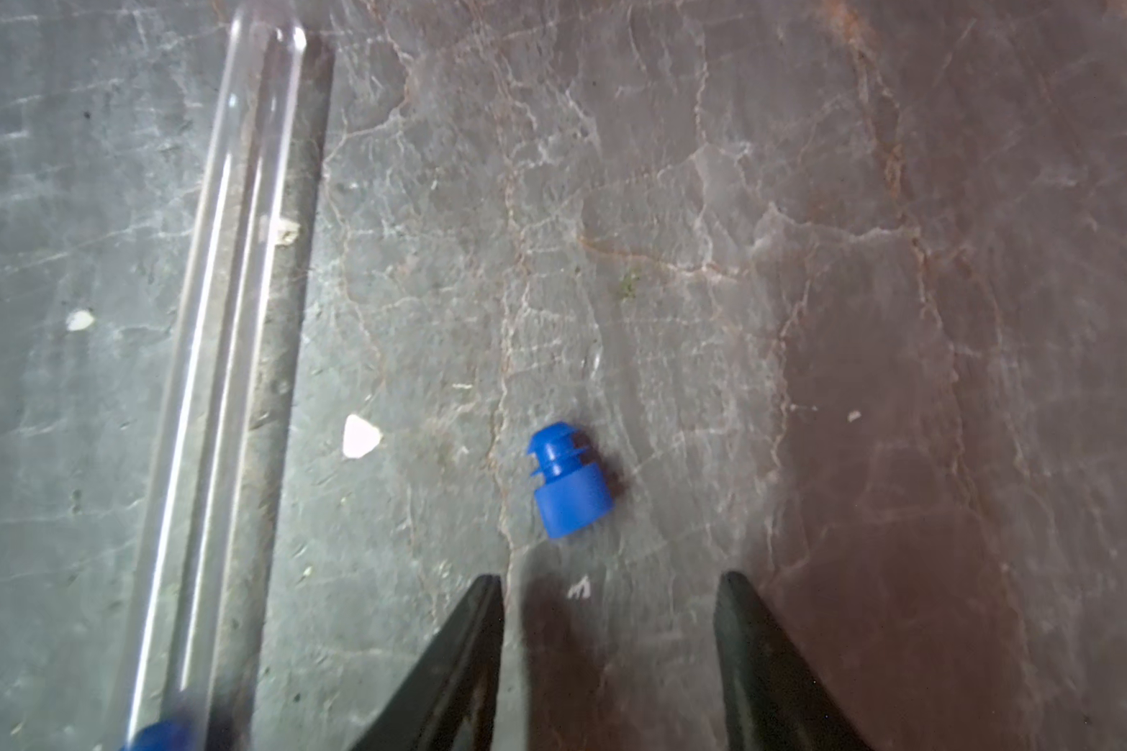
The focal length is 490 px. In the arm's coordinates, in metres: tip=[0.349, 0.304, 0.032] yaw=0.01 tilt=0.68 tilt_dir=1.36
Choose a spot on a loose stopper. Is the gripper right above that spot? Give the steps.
Loose stopper: pixel (568, 485)
Spot straight below the gripper: (590, 581)
Gap right in the image ≈ -0.007 m
Gap up in the image ≈ 0.021 m
Image right, in the arm's axes = (cos(yaw), sin(yaw)) = (cos(0.01), sin(0.01)) = (1.000, 0.010)
Image up, in the arm's axes = (-sin(yaw), cos(yaw)) = (-0.010, 1.000)
Move = gap right × image right + gap up × image up = -0.007 × (1.000, 0.010) + 0.021 × (-0.010, 1.000) = (-0.007, 0.021) m
Goal = tip + move = (0.349, 0.304) + (-0.007, 0.021) = (0.342, 0.325) m
Distance to move = √((-0.007)² + 0.021²) = 0.022 m
Lined up (within 0.02 m)? 0.022 ≥ 0.02, so no
